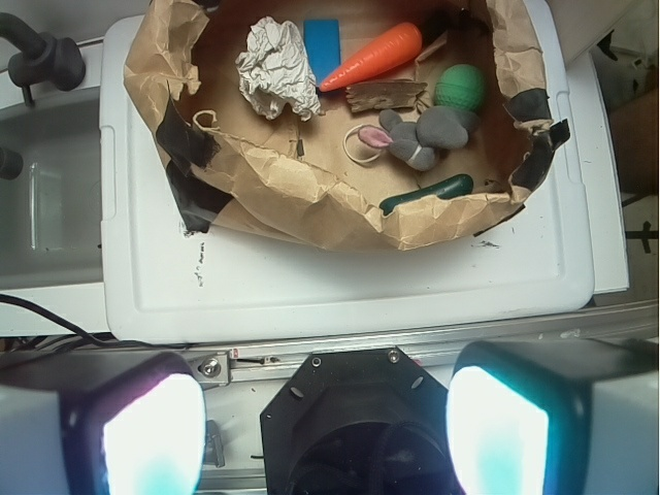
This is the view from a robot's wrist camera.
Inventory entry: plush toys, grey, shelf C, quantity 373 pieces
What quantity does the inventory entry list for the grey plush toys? The entry lists 373 pieces.
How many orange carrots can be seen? One carrot
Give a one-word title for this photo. Clutter
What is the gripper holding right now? Nothing
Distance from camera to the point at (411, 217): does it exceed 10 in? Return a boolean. False
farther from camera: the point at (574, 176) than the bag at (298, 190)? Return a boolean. True
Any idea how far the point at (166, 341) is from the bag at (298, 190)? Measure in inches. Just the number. 7.1
